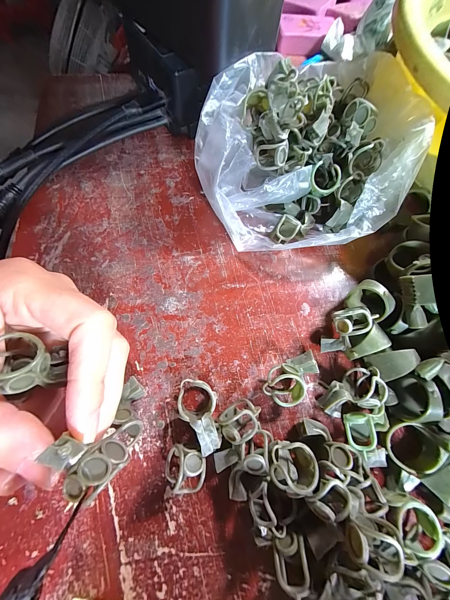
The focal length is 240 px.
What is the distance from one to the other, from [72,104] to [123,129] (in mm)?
68

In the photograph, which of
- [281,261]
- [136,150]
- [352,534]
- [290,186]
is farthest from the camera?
[136,150]

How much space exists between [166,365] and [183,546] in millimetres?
87

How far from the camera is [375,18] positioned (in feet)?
0.764

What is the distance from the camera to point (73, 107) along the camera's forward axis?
210mm

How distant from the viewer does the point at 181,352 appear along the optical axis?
0.147m

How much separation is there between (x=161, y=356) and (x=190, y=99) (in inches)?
7.18

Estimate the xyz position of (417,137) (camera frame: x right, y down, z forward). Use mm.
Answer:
(105, -89, 132)

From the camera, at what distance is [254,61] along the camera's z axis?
147 mm

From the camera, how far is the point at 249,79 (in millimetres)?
146

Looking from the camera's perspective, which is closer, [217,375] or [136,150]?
[217,375]

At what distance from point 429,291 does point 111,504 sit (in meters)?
0.194

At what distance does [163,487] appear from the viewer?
12.5 cm

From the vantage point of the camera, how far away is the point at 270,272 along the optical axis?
16.8 cm

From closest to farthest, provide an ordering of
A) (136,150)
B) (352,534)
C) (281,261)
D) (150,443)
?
(352,534)
(150,443)
(281,261)
(136,150)

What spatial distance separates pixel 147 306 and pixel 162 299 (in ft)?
0.035

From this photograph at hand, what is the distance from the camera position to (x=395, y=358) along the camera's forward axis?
0.129 meters

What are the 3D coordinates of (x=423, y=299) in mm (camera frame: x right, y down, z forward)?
(102, 0, 124)

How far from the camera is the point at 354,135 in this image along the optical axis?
0.143 m

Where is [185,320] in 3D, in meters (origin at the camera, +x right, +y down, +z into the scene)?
(-0.025, 0.013, 0.154)

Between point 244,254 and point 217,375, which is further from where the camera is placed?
point 244,254

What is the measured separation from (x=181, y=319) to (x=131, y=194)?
10.6cm

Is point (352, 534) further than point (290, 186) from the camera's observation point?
No
